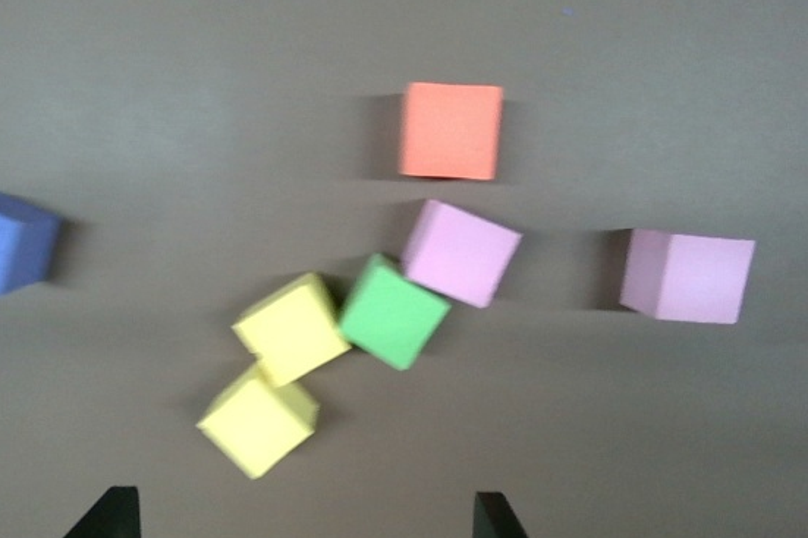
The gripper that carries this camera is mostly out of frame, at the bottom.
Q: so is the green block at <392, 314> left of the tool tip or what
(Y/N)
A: N
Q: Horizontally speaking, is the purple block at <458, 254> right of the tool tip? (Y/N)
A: Y
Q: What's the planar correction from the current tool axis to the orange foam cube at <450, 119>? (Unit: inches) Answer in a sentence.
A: To center the orange foam cube at <450, 119> on the tool axis, the gripper moves 3.3 in right and 6.7 in up.
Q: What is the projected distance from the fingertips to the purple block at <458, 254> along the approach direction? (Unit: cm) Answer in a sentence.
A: The purple block at <458, 254> lies ahead of the gripper tips, along the gripper axis, by 25.2 cm.
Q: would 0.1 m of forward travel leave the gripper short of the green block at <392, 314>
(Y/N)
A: Y
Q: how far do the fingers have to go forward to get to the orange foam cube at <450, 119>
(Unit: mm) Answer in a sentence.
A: In the pointing direction, the distance still to close between the jaws and the orange foam cube at <450, 119> is 240 mm.
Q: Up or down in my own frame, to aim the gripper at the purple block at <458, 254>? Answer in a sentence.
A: For pointing at the purple block at <458, 254>, the required vertical shift in the gripper frame is up.
